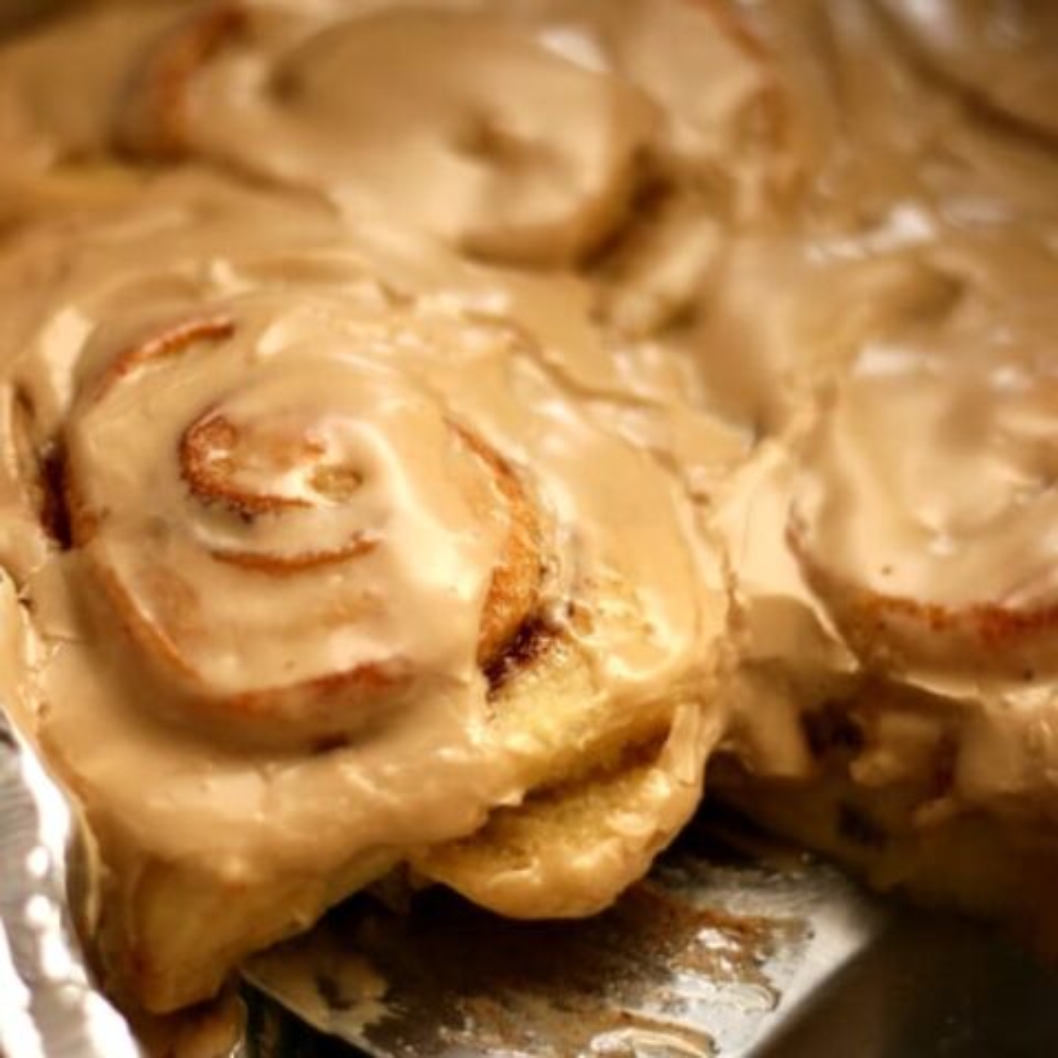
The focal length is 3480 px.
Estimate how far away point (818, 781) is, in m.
0.409
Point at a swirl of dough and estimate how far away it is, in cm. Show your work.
Location: (296, 519)
Opposite edges: (98, 378), (490, 655)
Size in the image = √((490 - 98)² + (655 - 378)²) = 480 px
Physical size ≈ 5.3 cm
Distance from the camera = focal length × physical size / size in the image = 3480 × 5.3 / 480 = 38.4 cm
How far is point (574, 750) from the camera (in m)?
0.386
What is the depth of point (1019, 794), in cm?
39.3
